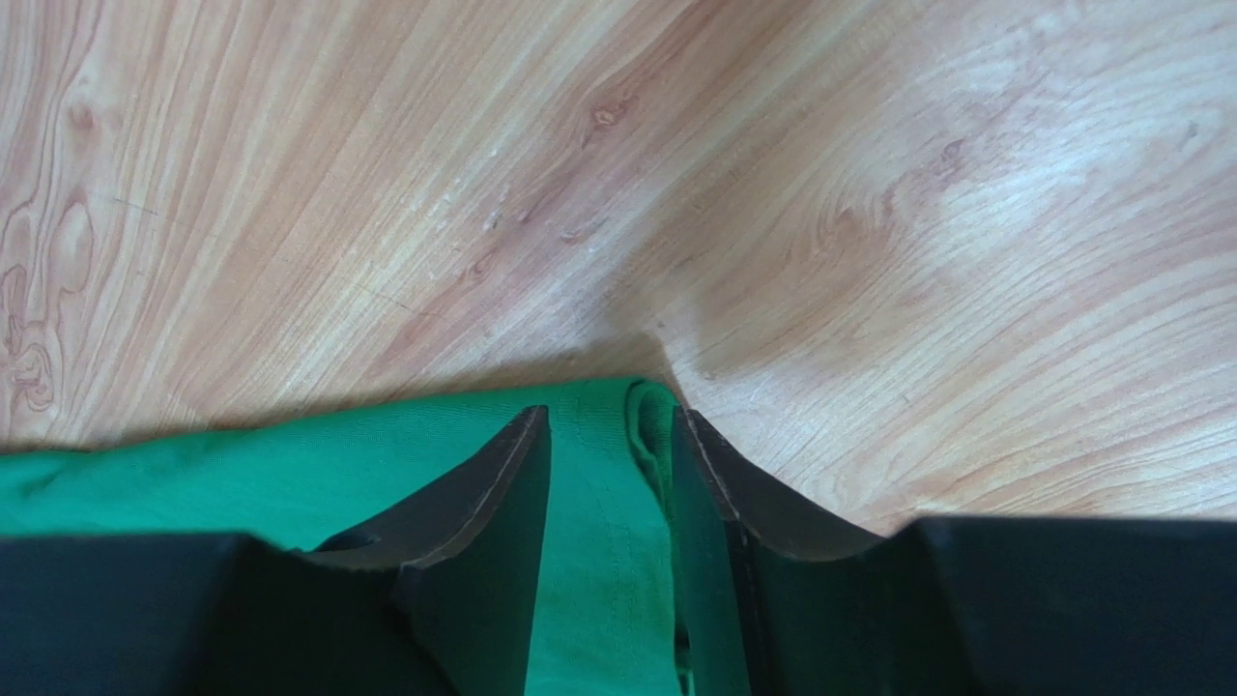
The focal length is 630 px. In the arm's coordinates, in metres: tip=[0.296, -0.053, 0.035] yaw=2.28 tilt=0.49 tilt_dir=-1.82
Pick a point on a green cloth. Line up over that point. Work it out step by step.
Green cloth: at (285, 481)
Where the gripper would land: (630, 376)
Gap right in the picture ~ -0.130 m
Gap up in the picture ~ -0.062 m
Picture right, in the arm's axes = (cos(yaw), sin(yaw)) = (cos(2.28), sin(2.28)) = (-0.651, 0.759)
Picture up, in the arm's axes = (-sin(yaw), cos(yaw)) = (-0.759, -0.651)
Move = gap right * picture right + gap up * picture up = -0.130 * (-0.651, 0.759) + (-0.062) * (-0.759, -0.651) = (0.132, -0.058) m
New position = tip + move = (0.296, -0.053) + (0.132, -0.058) = (0.428, -0.111) m
Distance to move = sqrt(0.132**2 + (-0.058)**2) = 0.144 m
Lined up before moving (within 0.02 m)? 0.144 >= 0.02, so no
